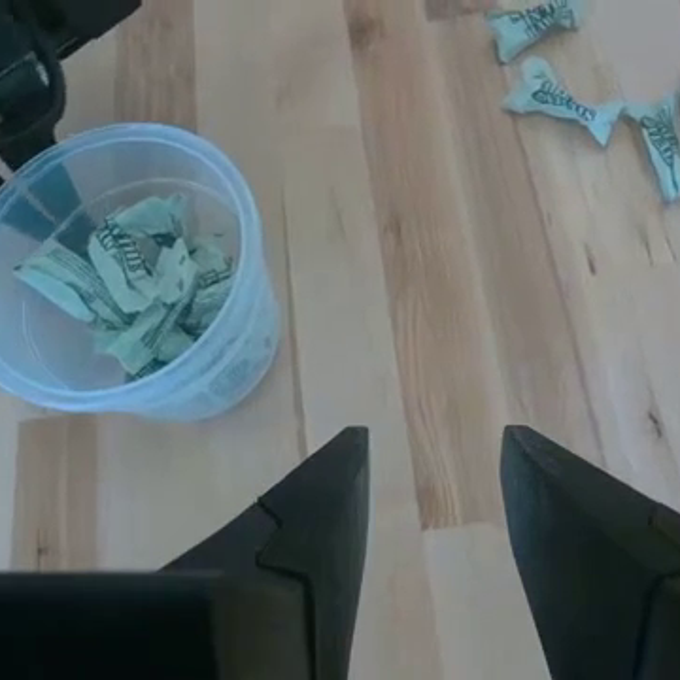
Question: Would the gripper have to move left or right to meet the cup @ x=121, y=274?
A) left B) right
Answer: A)

Question: Robot self-check: advance 7 cm in gripper direction; still short of the cup @ x=121, y=274?
A) Yes B) No
Answer: A)

